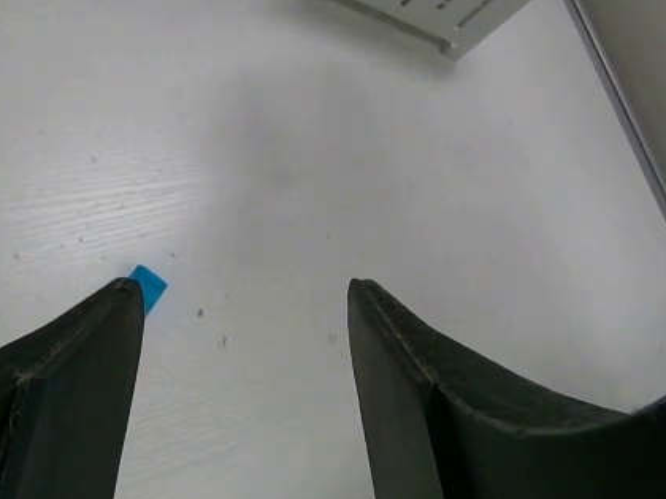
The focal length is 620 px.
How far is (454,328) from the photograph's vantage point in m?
0.554

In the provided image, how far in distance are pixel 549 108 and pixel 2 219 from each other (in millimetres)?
569

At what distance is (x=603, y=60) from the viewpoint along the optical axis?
31.02 inches

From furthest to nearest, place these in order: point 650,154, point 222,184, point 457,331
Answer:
point 650,154
point 457,331
point 222,184

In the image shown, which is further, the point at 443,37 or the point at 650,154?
the point at 650,154

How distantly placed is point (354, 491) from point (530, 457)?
444mm

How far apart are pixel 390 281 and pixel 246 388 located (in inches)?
6.25

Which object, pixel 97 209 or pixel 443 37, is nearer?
pixel 97 209

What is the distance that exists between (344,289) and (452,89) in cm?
25.8

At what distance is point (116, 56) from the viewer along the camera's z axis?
18.29 inches

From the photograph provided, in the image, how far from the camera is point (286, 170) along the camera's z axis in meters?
0.512

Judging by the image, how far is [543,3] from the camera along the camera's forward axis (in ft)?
2.483

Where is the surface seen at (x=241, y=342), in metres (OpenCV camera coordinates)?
(-0.067, 0.068, 0.452)

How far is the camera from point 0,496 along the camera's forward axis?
69 millimetres

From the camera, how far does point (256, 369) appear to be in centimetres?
45.2

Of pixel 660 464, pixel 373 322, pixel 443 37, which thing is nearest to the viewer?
pixel 660 464

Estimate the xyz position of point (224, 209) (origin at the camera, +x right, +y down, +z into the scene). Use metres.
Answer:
(-0.084, -0.031, 0.475)

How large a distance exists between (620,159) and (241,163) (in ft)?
1.543

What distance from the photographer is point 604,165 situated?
2.362 feet

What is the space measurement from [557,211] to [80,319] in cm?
61.6

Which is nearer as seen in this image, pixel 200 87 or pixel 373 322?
pixel 373 322

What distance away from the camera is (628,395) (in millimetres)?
632

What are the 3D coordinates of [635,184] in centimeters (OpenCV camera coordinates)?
(34.1, -7.5, 73.6)
